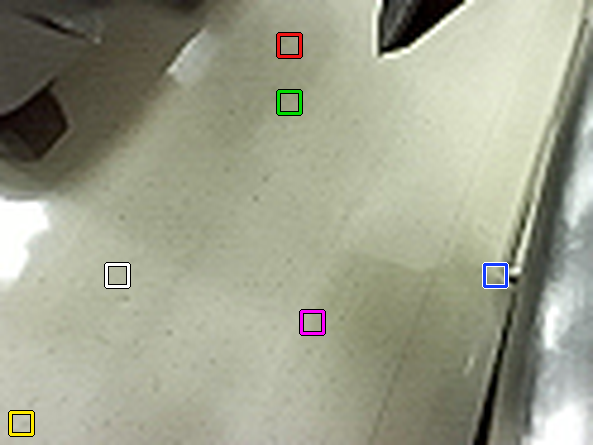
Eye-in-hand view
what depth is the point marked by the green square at around 72.6 cm
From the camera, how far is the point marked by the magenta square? around 67.9 cm
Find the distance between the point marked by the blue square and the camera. around 75.4 cm
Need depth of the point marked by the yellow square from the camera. around 51.8 cm
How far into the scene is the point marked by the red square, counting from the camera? around 74.3 cm
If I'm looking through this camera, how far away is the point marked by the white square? around 58.0 cm
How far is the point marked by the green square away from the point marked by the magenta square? around 36.4 cm
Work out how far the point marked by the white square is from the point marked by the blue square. around 61.3 cm
